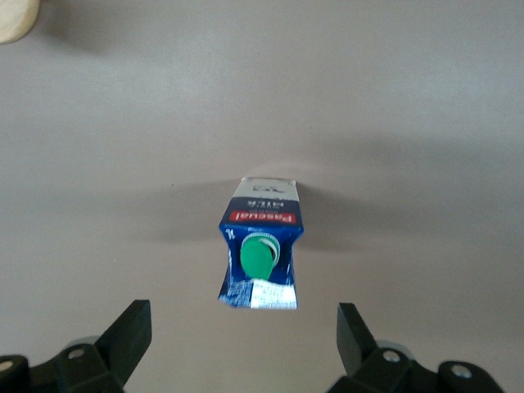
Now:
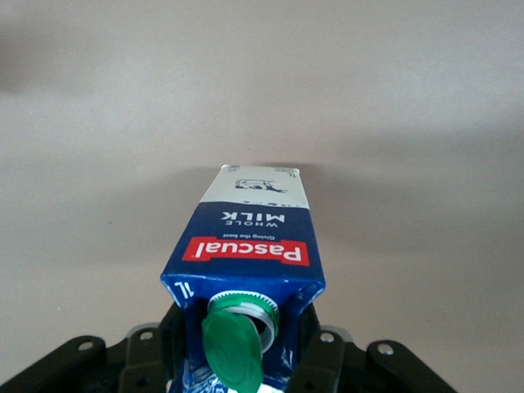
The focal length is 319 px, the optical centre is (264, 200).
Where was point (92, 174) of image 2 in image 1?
[161, 137]
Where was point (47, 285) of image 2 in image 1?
[107, 236]
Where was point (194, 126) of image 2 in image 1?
[262, 101]
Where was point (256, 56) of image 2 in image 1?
[328, 41]
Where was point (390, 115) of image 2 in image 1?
[443, 109]
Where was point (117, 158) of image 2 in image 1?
[187, 124]
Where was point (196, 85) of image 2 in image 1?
[269, 63]
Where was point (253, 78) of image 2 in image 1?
[323, 62]
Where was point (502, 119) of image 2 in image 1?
out of view
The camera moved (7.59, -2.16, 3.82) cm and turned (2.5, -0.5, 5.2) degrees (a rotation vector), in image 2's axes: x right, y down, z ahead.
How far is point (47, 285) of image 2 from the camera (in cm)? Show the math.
In image 1: (107, 236)
Lens distortion: small
With the camera's turn undone = (107, 236) rotated by (-2.5, 0.5, -5.2) degrees = (114, 264)
Disparity in x = 114 - 47 = 67 px
Pixels from centre = 114 - 264 = -150 px
Depth = (focal length × move right - pixels from centre × move ahead) / disparity = (319 × 7.59 - (-150) × 3.82) / 67 = (2421.21 - (-573)) / 67 = 2994.21 / 67 = 44.7 cm
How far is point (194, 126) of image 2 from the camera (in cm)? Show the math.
In image 1: (262, 101)
Lens distortion: small
With the camera's turn undone = (262, 101) rotated by (-2.5, 0.5, -5.2) degrees = (257, 117)
Disparity in x = 257 - 194 = 63 px
Pixels from centre = 257 - 264 = -7 px
Depth = (focal length × move right - pixels from centre × move ahead) / disparity = (319 × 7.59 - (-7) × 3.82) / 63 = (2421.21 - (-26.74)) / 63 = 2447.95 / 63 = 38.9 cm
